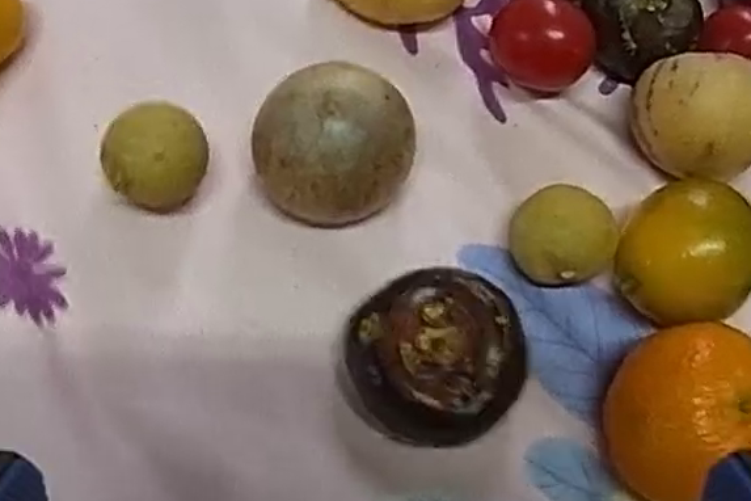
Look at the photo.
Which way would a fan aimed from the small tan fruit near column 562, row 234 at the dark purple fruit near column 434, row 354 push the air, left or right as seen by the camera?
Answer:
left
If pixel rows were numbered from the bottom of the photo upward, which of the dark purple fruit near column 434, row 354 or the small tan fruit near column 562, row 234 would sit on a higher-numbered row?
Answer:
the small tan fruit
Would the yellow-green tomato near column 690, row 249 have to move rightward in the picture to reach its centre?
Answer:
no
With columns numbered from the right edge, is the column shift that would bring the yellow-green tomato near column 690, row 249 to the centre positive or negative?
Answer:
positive
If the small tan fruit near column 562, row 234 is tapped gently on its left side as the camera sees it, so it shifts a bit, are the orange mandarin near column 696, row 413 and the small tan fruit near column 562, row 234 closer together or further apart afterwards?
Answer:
closer together
